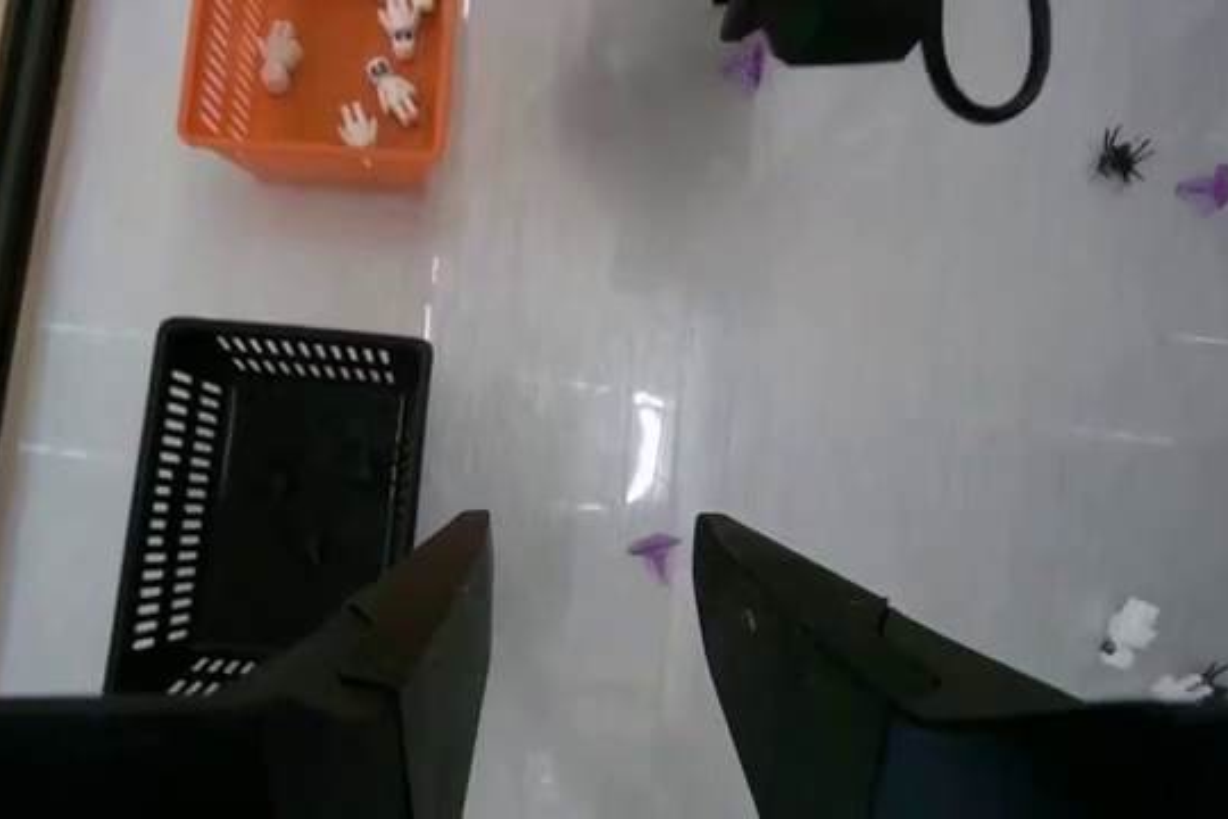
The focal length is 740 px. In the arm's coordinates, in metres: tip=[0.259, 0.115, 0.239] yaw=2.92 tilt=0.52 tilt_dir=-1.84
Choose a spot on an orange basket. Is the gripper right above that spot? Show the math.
Orange basket: pixel (228, 32)
Spot straight below the gripper: (540, 545)
Gap right in the picture ≈ -0.145 m
Gap up in the picture ≈ 0.236 m
Picture right, in the arm's axes = (cos(yaw), sin(yaw)) = (cos(2.92), sin(2.92)) = (-0.976, 0.220)
Picture up, in the arm's axes = (-sin(yaw), cos(yaw)) = (-0.220, -0.976)
Move = gap right × picture right + gap up × picture up = -0.145 × (-0.976, 0.220) + 0.236 × (-0.220, -0.976) = (0.090, -0.262) m
New position = tip + move = (0.259, 0.115) + (0.090, -0.262) = (0.349, -0.147) m
Distance to move = √(0.090² + (-0.262)²) = 0.277 m
Lined up (within 0.02 m)? 0.277 ≥ 0.02, so no
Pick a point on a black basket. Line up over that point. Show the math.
Black basket: pixel (274, 515)
Spot straight below the gripper: (540, 545)
Gap right in the picture ≈ -0.123 m
Gap up in the picture ≈ 0.014 m
Picture right, in the arm's axes = (cos(yaw), sin(yaw)) = (cos(2.92), sin(2.92)) = (-0.976, 0.220)
Picture up, in the arm's axes = (-sin(yaw), cos(yaw)) = (-0.220, -0.976)
Move = gap right × picture right + gap up × picture up = -0.123 × (-0.976, 0.220) + 0.014 × (-0.220, -0.976) = (0.117, -0.041) m
New position = tip + move = (0.259, 0.115) + (0.117, -0.041) = (0.376, 0.074) m
Distance to move = √(0.117² + (-0.041)²) = 0.124 m
Lined up already (within 0.02 m)? 0.124 ≥ 0.02, so no
